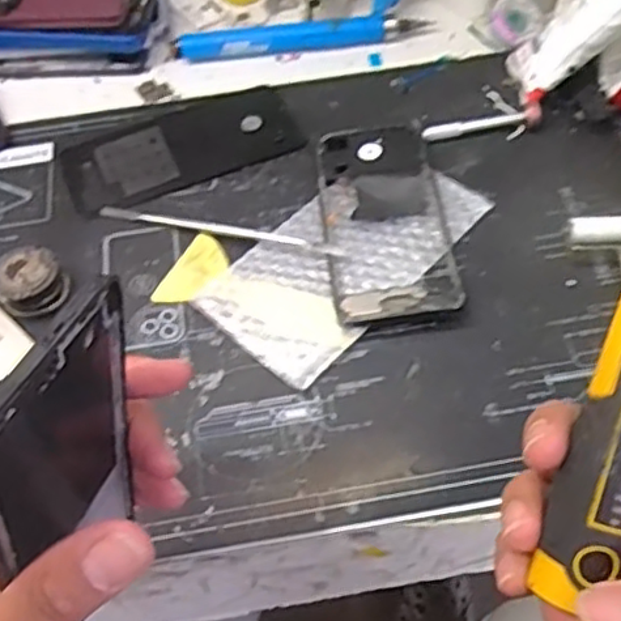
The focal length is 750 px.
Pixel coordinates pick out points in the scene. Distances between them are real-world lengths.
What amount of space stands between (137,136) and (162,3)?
0.135 meters

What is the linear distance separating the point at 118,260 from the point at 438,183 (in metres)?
0.210

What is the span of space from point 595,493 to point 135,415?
164 mm

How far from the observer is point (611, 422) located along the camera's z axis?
224 millimetres

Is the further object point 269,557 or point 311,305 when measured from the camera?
point 311,305

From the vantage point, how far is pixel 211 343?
439mm

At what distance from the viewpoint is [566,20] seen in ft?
1.631

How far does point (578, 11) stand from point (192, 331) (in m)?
0.323

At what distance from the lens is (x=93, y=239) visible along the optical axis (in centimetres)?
49.4

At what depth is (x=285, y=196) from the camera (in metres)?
0.502

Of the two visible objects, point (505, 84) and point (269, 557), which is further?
point (505, 84)

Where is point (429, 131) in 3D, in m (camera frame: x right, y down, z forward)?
(0.081, -0.120, 0.512)

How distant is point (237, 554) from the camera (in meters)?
0.377

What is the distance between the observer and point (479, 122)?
20.52 inches

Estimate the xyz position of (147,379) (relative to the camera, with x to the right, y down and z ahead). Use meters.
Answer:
(-0.058, 0.025, 0.272)

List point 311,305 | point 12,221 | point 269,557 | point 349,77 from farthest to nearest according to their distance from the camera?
point 349,77, point 12,221, point 311,305, point 269,557

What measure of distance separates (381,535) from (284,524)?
0.052 m

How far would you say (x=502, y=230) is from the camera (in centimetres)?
47.0

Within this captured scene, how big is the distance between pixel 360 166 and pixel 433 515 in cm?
23.5

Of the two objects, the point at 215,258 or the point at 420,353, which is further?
the point at 215,258

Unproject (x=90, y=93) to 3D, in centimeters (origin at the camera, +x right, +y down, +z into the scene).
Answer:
(-16.3, -16.1, 58.1)

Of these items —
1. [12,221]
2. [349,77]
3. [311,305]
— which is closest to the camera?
[311,305]

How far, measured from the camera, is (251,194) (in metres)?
0.507
